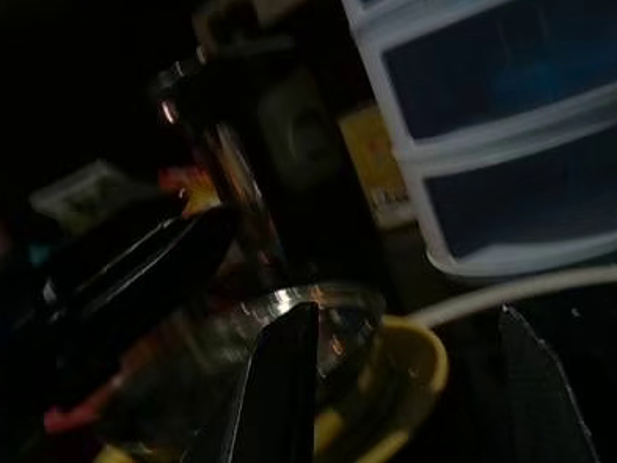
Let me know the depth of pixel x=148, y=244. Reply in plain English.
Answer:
Pixel x=148, y=244 appears at a camera distance of 262 mm.
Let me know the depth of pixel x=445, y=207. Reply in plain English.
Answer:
Pixel x=445, y=207 appears at a camera distance of 491 mm.
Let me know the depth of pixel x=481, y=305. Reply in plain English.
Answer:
Pixel x=481, y=305 appears at a camera distance of 418 mm.
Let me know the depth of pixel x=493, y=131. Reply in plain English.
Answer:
Pixel x=493, y=131 appears at a camera distance of 432 mm.
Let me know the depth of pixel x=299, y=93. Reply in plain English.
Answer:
Pixel x=299, y=93 appears at a camera distance of 724 mm.
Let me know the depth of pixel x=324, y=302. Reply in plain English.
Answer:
Pixel x=324, y=302 appears at a camera distance of 397 mm.
